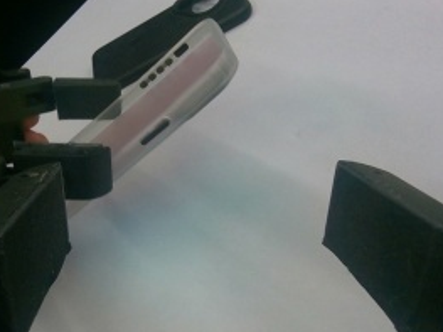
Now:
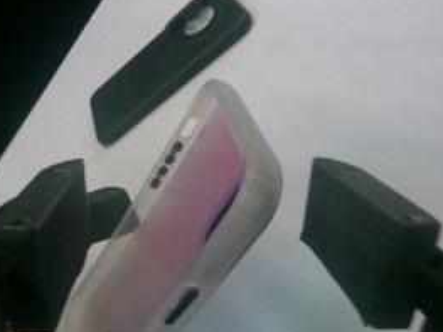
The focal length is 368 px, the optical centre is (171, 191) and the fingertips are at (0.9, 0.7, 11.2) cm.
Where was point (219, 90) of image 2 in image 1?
[214, 27]
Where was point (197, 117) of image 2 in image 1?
[191, 43]
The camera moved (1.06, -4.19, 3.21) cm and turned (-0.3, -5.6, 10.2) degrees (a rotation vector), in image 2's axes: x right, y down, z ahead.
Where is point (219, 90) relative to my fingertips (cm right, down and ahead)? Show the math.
Same point in image 1: (214, 27)
Lens distortion: small
Without the rotation = (214, 27) rotated by (0.3, 5.6, -10.2) degrees = (220, 14)
Disparity in y = 14 - 90 = -76 px
Pixels from centre = 14 - 191 = -177 px
Depth = (focal length * move down - pixels from centre * move ahead) / disparity = (368 * (-4.19) - (-177) * 3.21) / (-76) = (-1541.92 - (-568.17)) / (-76) = -973.75 / (-76) = 12.8 cm
Right of the camera = (x - centre x) * depth / focal length = (219 - 171) * 12.8 / 368 = 1.7 cm
Down from the camera = (y - centre y) * depth / focal length = (90 - 191) * 12.8 / 368 = -3.5 cm
From the fingertips = (right, down, depth) - fingertips = (1.7, -3.5, 12.8) - (0.9, 0.7, 11.2) = (0.8, -4.2, 1.6) cm
Between the fingers? no
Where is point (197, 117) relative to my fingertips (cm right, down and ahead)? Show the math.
Same point in image 1: (191, 43)
Lens distortion: small
Without the rotation = (191, 43) rotated by (0.3, 5.6, -10.2) degrees = (200, 35)
Disparity in y = 35 - 117 = -82 px
Pixels from centre = 35 - 191 = -156 px
Depth = (focal length * move down - pixels from centre * move ahead) / disparity = (368 * (-4.19) - (-156) * 3.21) / (-82) = (-1541.92 - (-500.76)) / (-82) = -1041.16 / (-82) = 12.7 cm
Right of the camera = (x - centre x) * depth / focal length = (197 - 171) * 12.7 / 368 = 0.9 cm
Down from the camera = (y - centre y) * depth / focal length = (117 - 191) * 12.7 / 368 = -2.6 cm
From the fingertips = (right, down, depth) - fingertips = (0.9, -2.6, 12.7) - (0.9, 0.7, 11.2) = (0.0, -3.3, 1.5) cm
Between the fingers? no
